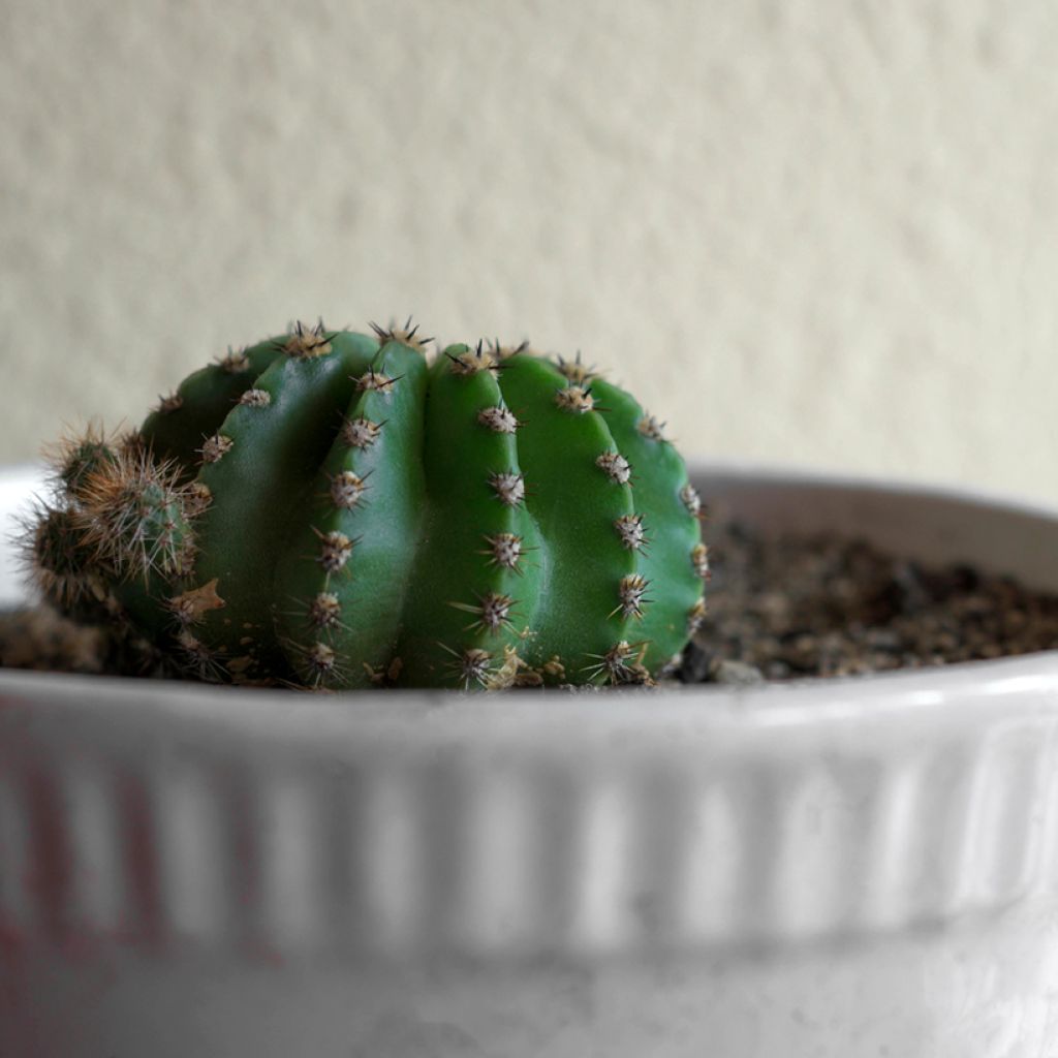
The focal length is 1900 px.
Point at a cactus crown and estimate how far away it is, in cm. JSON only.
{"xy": [386, 522], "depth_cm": 22.3}
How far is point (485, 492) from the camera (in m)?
0.224
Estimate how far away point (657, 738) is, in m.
0.189
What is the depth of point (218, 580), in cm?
22.9
